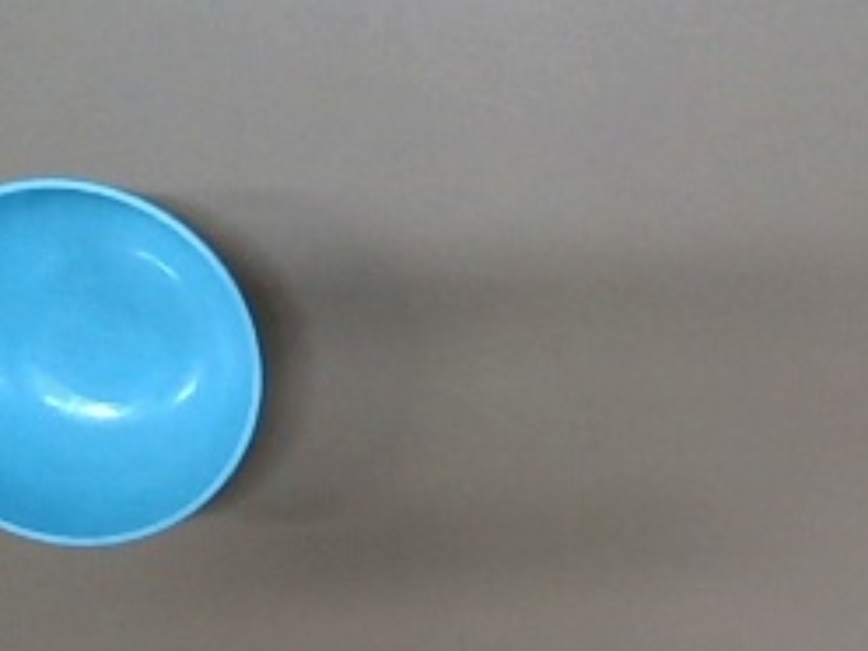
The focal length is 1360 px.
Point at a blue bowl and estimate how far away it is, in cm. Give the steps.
Position in the image: (64, 341)
Opposite edges: (68, 180), (68, 544)
Apparent size = 544 − 180 = 364 px
Real size ≈ 13.4 cm
Depth = focal length × real size ÷ apparent size = 1360 × 13.4 ÷ 364 = 50.1 cm
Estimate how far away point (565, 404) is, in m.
0.56
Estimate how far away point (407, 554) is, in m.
0.57
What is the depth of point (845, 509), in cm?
58.1
